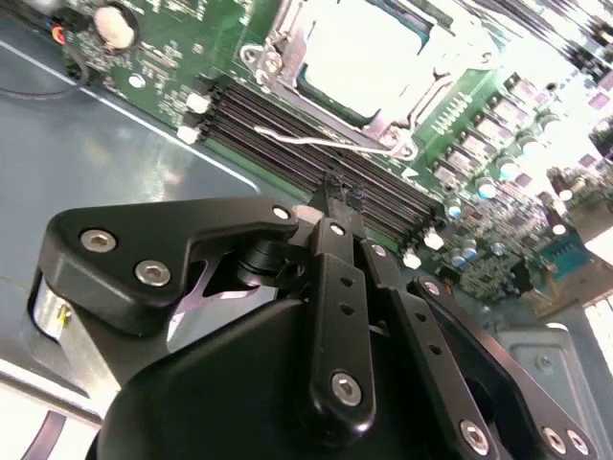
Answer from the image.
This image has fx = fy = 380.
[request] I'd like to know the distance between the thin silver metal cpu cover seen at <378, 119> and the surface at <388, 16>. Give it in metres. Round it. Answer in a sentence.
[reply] The thin silver metal cpu cover seen at <378, 119> and the surface at <388, 16> are 0.05 m apart.
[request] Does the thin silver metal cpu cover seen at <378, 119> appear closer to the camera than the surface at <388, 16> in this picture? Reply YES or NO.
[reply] NO
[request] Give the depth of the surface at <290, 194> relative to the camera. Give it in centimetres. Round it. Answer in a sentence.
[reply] The surface at <290, 194> lies at roughly 23 cm from the camera.
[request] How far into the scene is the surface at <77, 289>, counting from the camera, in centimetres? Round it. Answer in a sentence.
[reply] Along the camera's viewing axis, the surface at <77, 289> is 7 cm out.
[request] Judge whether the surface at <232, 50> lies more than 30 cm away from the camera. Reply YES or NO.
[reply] NO
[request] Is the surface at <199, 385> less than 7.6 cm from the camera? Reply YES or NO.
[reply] YES
